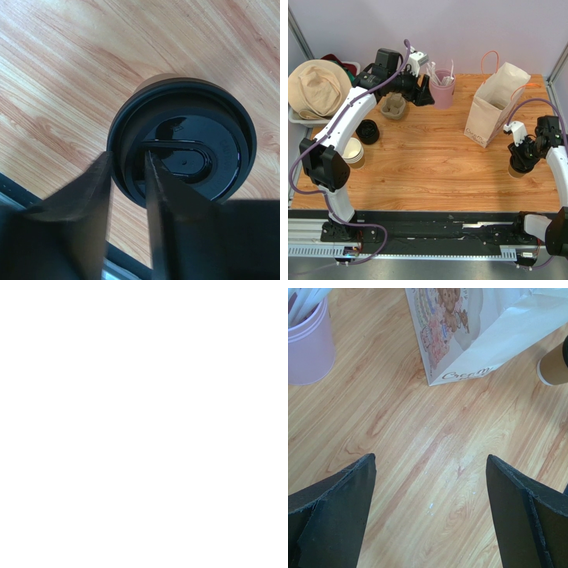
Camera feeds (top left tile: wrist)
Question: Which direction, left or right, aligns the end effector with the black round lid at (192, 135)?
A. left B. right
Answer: B.

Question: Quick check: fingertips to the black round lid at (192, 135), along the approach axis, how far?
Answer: 6 mm

